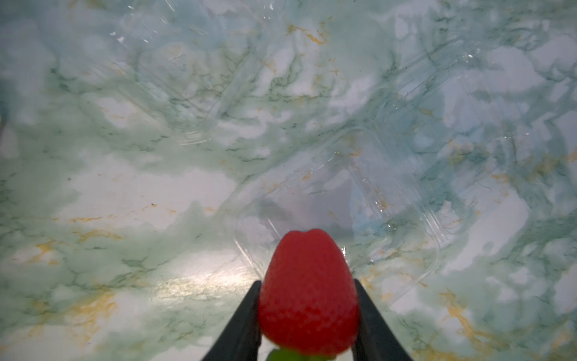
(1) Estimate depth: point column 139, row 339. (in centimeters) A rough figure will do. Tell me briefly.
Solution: About 14 cm from the camera.
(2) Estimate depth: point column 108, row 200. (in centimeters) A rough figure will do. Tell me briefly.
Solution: About 13 cm from the camera.
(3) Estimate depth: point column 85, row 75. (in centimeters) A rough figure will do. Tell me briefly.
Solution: About 13 cm from the camera.
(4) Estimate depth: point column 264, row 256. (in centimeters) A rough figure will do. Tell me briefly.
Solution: About 15 cm from the camera.
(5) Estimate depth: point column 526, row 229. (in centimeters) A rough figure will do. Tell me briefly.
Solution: About 17 cm from the camera.
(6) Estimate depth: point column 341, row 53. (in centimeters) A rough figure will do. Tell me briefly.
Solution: About 15 cm from the camera.
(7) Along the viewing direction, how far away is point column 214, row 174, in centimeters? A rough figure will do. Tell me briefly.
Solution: Close to 14 cm.
